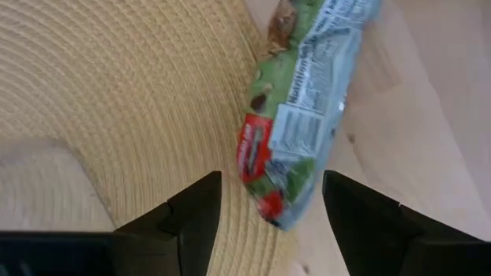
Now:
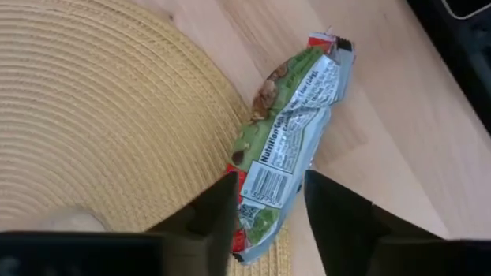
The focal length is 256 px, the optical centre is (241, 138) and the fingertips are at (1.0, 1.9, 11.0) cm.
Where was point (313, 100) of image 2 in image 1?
[346, 16]
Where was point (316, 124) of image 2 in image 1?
[346, 52]
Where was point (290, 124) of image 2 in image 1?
[318, 52]
